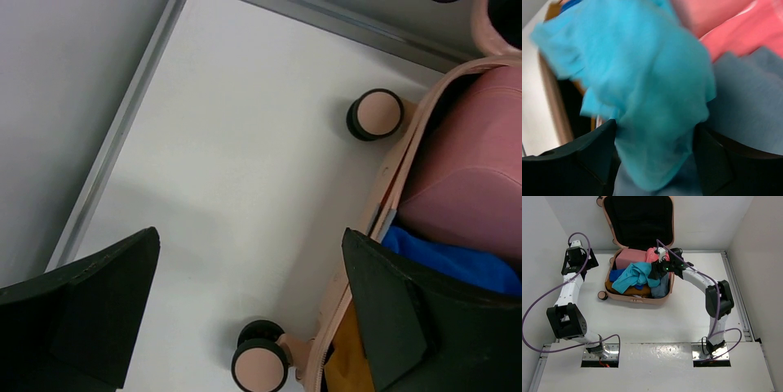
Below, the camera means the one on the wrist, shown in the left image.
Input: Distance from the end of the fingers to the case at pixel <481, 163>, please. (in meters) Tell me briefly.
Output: 0.201 m in a straight line.
